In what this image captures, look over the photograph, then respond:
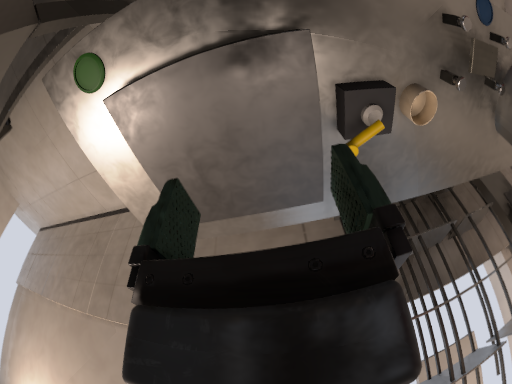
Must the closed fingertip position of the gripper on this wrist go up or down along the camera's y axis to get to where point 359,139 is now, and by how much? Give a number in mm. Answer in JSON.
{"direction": "up", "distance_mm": 99}

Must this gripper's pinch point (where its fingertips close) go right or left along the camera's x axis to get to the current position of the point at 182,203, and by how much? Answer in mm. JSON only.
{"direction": "left", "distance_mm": 47}

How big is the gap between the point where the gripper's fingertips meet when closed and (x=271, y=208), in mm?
452

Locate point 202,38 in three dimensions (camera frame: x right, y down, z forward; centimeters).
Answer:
(-10.4, -29.9, 31.6)

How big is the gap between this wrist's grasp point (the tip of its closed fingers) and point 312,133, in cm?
32.9

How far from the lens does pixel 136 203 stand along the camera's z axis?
0.635 metres

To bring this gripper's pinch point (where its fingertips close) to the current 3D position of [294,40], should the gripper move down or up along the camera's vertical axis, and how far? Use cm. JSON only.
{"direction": "up", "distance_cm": 25.1}

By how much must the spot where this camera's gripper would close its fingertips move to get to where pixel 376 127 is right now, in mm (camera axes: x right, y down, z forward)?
(237, -122, 215)

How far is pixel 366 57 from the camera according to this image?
338mm

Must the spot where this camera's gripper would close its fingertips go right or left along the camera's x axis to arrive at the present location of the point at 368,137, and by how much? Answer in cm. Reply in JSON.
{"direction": "right", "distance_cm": 22.3}

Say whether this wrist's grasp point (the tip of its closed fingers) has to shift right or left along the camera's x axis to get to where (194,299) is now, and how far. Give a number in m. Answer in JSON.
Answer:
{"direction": "left", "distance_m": 0.021}

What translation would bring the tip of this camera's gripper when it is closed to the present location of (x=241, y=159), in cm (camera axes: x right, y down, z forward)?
(-3.3, -6.7, 32.6)

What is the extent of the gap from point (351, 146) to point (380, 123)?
7.9 cm

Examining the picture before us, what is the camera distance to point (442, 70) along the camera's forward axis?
31.4 centimetres

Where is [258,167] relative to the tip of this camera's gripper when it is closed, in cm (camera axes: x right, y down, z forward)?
(0.5, -5.1, 34.4)

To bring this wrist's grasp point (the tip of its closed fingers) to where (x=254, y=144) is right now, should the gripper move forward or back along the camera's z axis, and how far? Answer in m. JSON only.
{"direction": "forward", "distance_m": 0.300}

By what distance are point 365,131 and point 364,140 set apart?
18 mm

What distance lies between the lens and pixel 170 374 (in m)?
0.041

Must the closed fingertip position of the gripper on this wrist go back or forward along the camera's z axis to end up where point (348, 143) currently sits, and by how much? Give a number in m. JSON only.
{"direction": "forward", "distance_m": 0.251}

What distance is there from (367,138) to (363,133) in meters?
0.013
